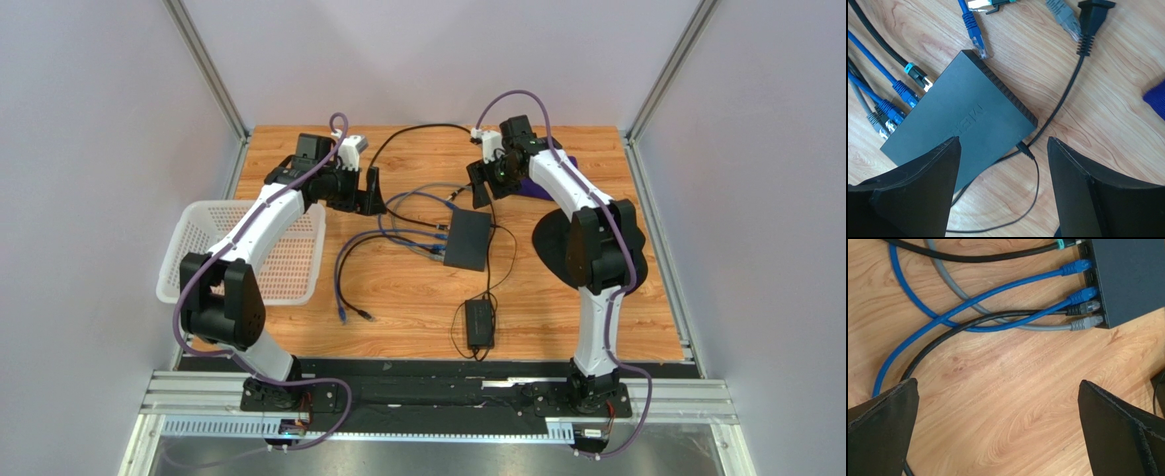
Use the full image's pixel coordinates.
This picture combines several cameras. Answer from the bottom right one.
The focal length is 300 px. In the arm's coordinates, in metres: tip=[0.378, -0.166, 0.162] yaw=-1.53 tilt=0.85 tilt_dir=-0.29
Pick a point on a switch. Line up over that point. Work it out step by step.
Switch: at (1125, 249)
Spot straight below the gripper: (946, 357)
Gap right in the picture ≈ 0.187 m
Gap up in the picture ≈ 0.113 m
Picture right, in the arm's axes = (cos(yaw), sin(yaw)) = (cos(-1.53), sin(-1.53)) = (0.041, -0.999)
Picture up, in the arm's axes = (-sin(yaw), cos(yaw)) = (0.999, 0.041)
Move = gap right × picture right + gap up × picture up = 0.187 × (0.041, -0.999) + 0.113 × (0.999, 0.041) = (0.121, -0.182) m
Target = tip + move = (0.378, -0.166) + (0.121, -0.182) = (0.499, -0.348) m
Distance to move = √(0.121² + (-0.182)²) = 0.219 m
Already lined up (within 0.02 m)? 0.219 ≥ 0.02, so no
